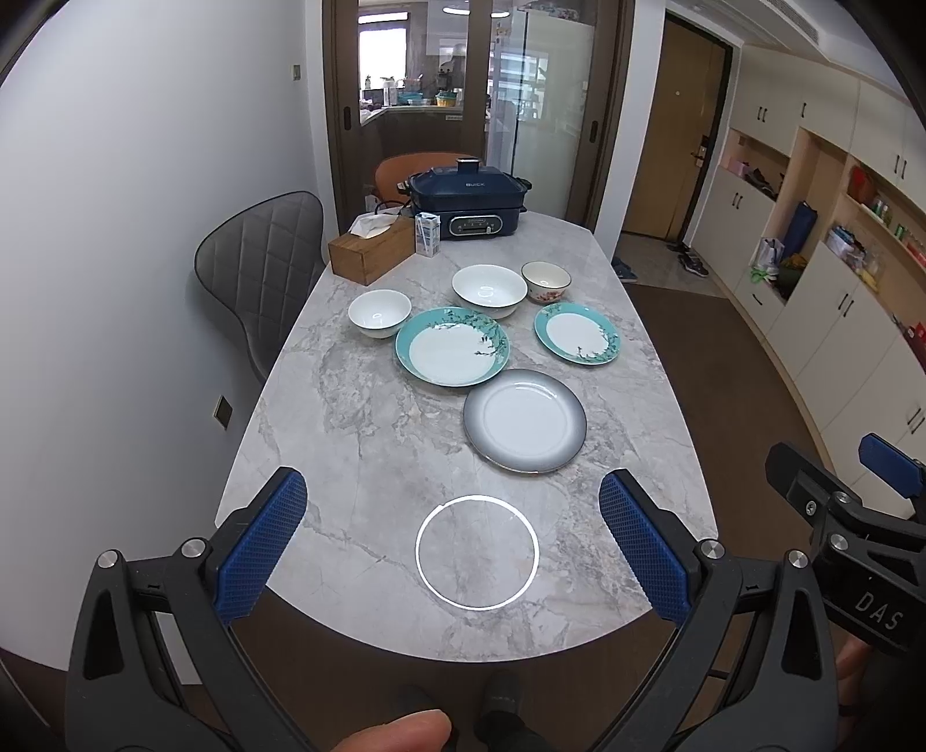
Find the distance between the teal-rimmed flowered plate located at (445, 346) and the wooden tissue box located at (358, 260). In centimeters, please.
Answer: It's about 29.6 cm.
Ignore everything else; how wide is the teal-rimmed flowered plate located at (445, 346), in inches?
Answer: Maybe 8.1 in.
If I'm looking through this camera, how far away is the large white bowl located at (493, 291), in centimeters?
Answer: 78.5 cm.
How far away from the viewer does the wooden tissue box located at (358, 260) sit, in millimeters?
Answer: That's 765 mm.
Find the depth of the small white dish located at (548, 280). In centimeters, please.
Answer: 77.3 cm or so.
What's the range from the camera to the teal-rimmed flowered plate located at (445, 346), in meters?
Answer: Maybe 0.680 m.
